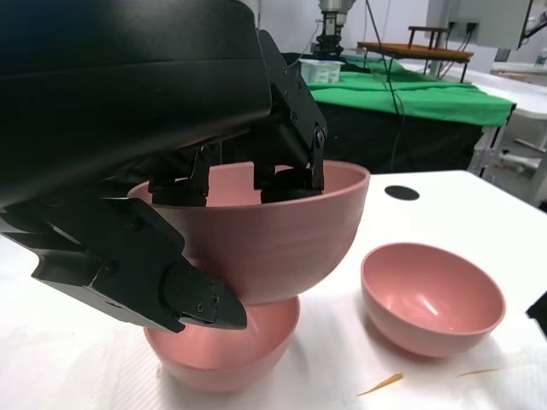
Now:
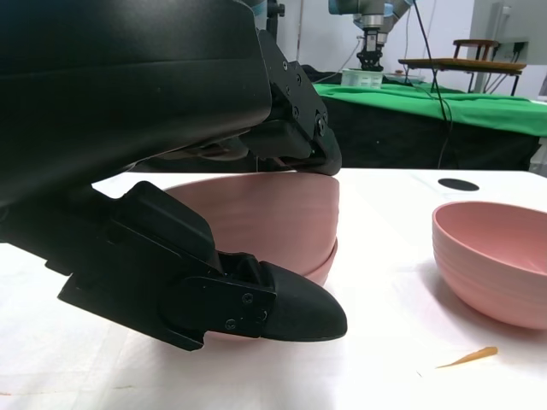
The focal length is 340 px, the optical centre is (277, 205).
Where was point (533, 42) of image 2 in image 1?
[483, 24]
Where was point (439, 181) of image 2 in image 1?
[385, 189]
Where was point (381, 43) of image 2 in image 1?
[340, 24]
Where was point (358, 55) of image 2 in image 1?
[318, 38]
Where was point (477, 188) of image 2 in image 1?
[417, 196]
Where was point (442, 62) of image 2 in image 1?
[397, 52]
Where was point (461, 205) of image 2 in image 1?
[390, 247]
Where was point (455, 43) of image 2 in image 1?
[410, 28]
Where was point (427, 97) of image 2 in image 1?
[382, 89]
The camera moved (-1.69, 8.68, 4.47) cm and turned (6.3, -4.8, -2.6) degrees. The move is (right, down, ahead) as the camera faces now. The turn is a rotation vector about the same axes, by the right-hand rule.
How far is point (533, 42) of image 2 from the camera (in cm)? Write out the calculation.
Same point in image 1: (483, 24)
Lens distortion: small
Corrected for the turn = (483, 24) rotated by (-6.3, 4.8, 2.6) degrees = (520, 71)
Shift in y = 71 − 42 = 29 px
Pixels from centre = 71 − 205 = -134 px
Depth = (focal length × move down − pixels from centre × move ahead) ÷ shift = (340 × 8.68 − (-134) × 4.47) ÷ 29 = (2951.2 − (-598.98)) ÷ 29 = 3550.18 ÷ 29 = 122.4 cm
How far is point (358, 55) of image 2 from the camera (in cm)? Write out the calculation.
Same point in image 1: (318, 38)
Lens distortion: small
Corrected for the turn = (318, 38) rotated by (-6.3, 4.8, 2.6) degrees = (351, 83)
Shift in y = 83 − 55 = 28 px
Pixels from centre = 83 − 205 = -122 px
Depth = (focal length × move down − pixels from centre × move ahead) ÷ shift = (340 × 8.68 − (-122) × 4.47) ÷ 28 = (2951.2 − (-545.34)) ÷ 28 = 3496.54 ÷ 28 = 124.9 cm
